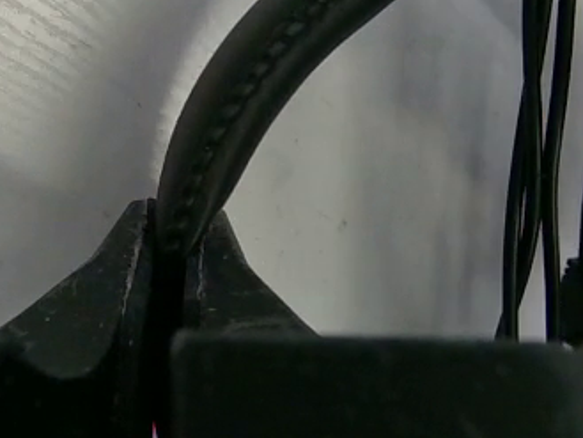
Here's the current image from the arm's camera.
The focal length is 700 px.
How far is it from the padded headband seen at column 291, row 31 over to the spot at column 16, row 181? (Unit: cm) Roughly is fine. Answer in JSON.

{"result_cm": 7}

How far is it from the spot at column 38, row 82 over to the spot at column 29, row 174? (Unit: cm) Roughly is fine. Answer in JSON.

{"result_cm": 2}

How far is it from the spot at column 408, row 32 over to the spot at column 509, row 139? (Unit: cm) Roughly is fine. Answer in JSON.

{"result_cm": 5}

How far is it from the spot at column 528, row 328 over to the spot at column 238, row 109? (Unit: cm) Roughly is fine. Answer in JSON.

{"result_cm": 16}

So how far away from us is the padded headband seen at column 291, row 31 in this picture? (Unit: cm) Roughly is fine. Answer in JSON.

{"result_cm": 11}

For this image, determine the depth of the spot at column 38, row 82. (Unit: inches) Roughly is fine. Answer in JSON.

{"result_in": 5}

